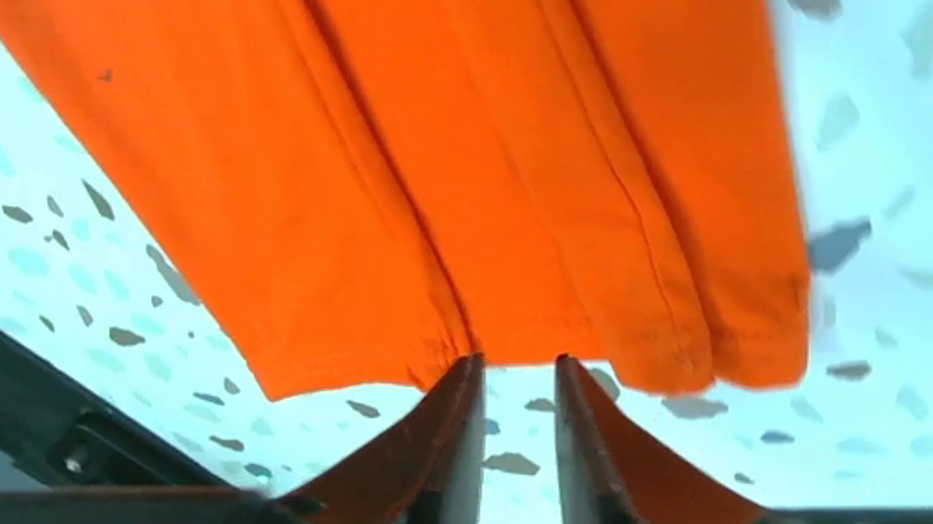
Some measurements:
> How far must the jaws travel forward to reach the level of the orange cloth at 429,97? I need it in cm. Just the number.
8.9
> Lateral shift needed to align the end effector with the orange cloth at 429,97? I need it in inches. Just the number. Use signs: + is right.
-1.0
